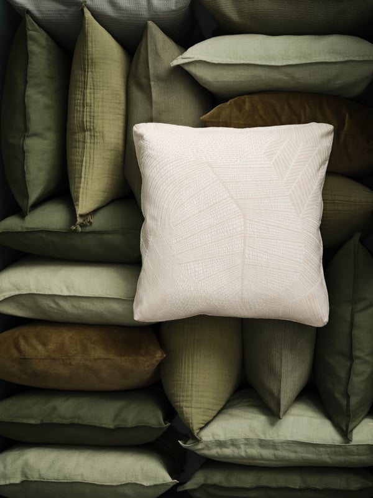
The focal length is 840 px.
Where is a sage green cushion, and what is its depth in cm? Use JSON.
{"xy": [96, 118], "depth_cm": 188.1}
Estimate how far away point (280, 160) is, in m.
1.78
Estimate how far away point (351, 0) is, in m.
1.81
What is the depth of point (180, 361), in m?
1.92
